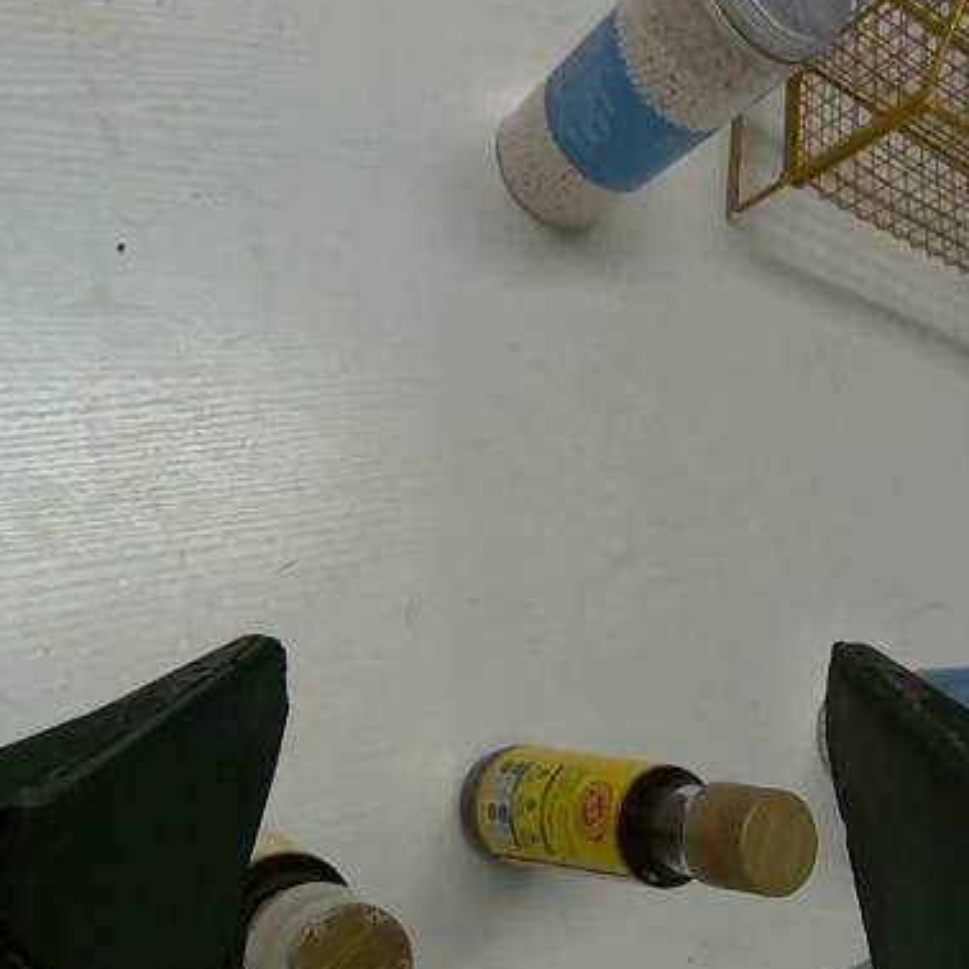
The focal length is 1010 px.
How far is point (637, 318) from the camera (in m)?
0.458
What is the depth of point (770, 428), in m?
0.493
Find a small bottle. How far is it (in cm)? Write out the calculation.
Position in the image: (648, 824)
Edge pixels: (632, 877), (648, 763)
Size in pixels = √((648 - 632)² + (877 - 763)²) = 115 px
Physical size ≈ 3.4 cm
Depth = focal length · physical size / size in pixels = 1010 · 3.4 / 115 = 29.9 cm
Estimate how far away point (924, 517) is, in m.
0.546
